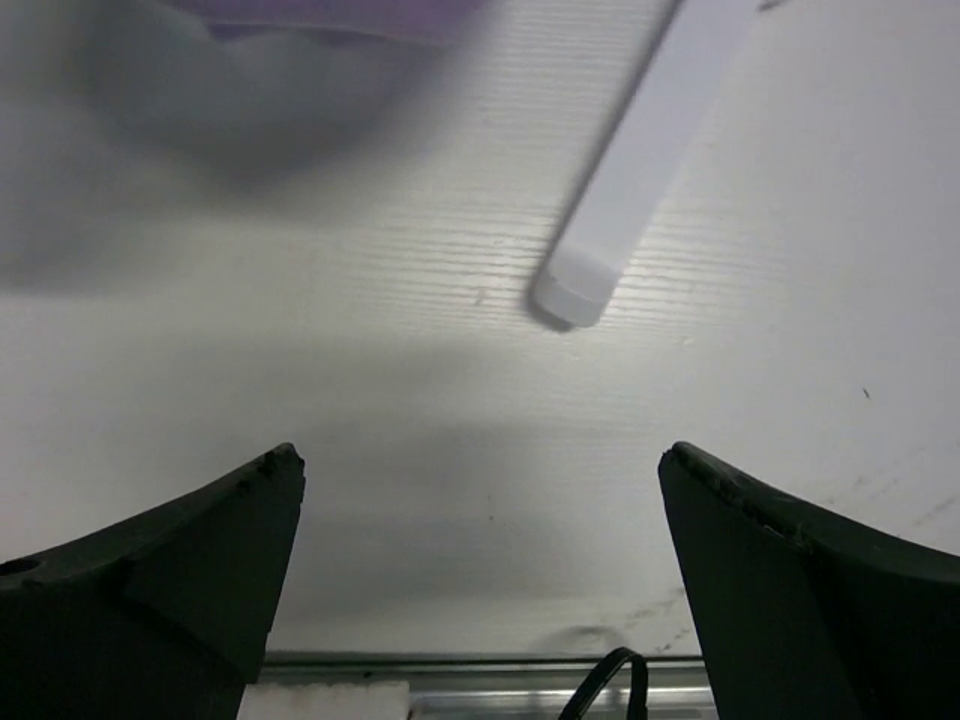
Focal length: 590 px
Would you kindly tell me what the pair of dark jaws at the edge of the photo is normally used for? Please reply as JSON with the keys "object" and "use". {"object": "gripper jaws", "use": "grasping and holding objects"}
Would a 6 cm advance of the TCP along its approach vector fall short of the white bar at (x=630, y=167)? yep
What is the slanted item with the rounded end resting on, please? A pale, grained surface.
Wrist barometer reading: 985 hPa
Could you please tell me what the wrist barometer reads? The wrist barometer reads 985 hPa.
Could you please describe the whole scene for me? Two dark gripper fingers reach in from the lower corners over a pale, scuffed surface with a faint grain. A long, pale bar with a rounded end lies at a slant towards the upper right, and part of something purple shows at the upper left. Along the bottom edge there is a metallic strip with a thin black loop in front of it.
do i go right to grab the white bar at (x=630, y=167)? yep
